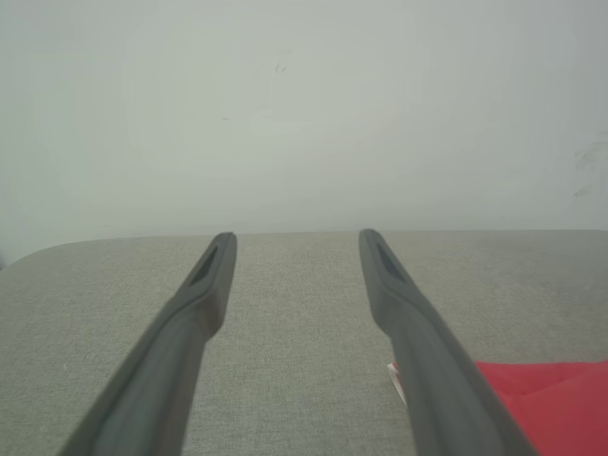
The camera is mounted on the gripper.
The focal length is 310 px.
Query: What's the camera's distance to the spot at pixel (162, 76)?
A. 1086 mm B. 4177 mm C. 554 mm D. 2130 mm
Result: C
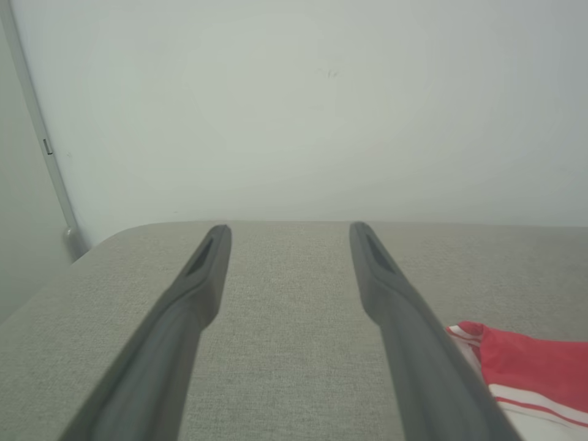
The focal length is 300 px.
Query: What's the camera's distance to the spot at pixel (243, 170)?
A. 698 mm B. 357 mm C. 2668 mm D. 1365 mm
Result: A
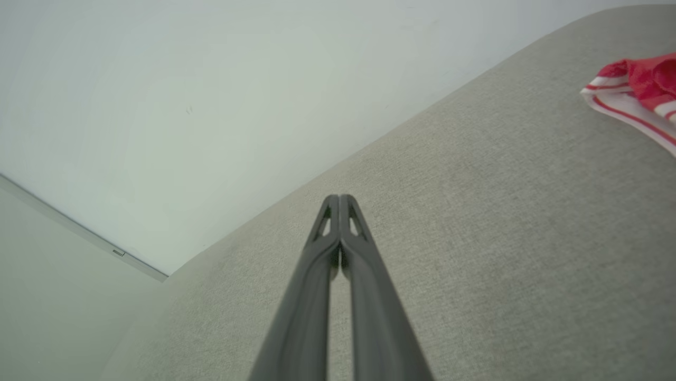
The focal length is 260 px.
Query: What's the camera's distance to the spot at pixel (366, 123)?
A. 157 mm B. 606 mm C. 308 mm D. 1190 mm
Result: B
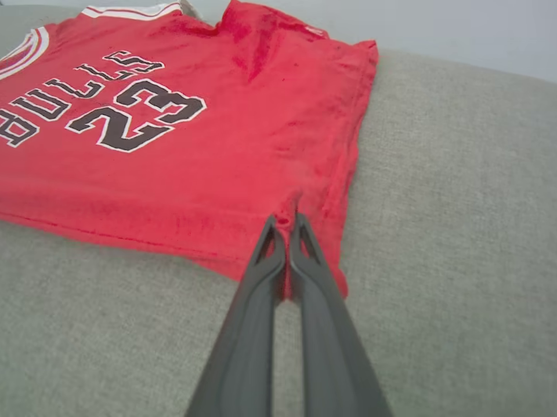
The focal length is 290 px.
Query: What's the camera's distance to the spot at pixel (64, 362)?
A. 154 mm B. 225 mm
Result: A
